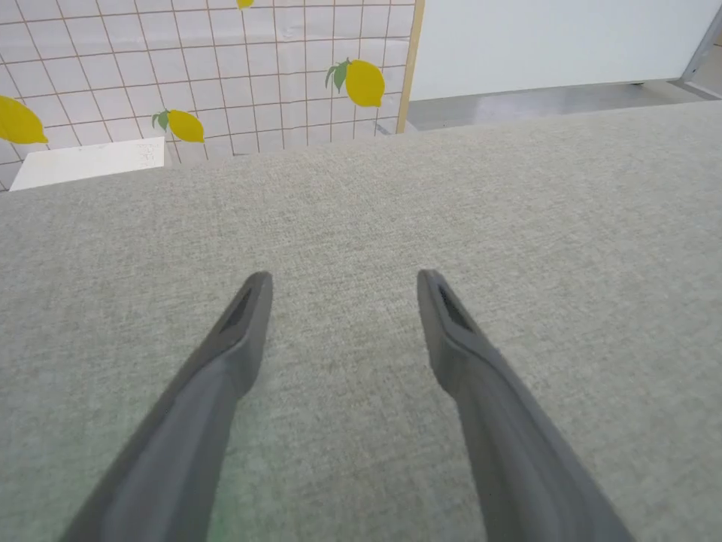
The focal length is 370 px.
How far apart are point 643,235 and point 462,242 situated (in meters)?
0.082

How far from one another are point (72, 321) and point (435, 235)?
167mm

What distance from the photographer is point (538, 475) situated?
75mm

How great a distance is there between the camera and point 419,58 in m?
0.882

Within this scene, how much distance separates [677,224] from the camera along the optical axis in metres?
0.176

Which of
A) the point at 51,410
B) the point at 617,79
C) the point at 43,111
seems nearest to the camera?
the point at 51,410

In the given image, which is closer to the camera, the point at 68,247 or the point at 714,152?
the point at 68,247

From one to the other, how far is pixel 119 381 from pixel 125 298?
0.041m

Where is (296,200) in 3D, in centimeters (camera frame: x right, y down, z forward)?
(-3.7, -4.1, 20.9)

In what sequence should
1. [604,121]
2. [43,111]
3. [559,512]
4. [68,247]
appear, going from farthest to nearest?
[43,111], [604,121], [68,247], [559,512]

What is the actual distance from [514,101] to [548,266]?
1.121m

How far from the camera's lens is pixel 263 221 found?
0.193m

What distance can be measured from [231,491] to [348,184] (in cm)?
17.0

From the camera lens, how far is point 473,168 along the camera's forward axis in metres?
0.245

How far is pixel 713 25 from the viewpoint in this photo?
3.725 ft

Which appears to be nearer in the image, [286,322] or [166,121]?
[286,322]

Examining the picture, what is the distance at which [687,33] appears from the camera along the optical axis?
1141 mm

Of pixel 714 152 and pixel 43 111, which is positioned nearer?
pixel 714 152

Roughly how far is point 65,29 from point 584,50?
123.8 cm

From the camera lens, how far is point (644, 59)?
3.783 ft

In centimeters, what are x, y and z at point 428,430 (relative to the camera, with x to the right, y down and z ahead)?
(2.1, 4.9, 11.8)

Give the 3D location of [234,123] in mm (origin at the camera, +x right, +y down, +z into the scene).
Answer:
(-232, -272, 646)

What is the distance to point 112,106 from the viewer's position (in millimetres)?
550
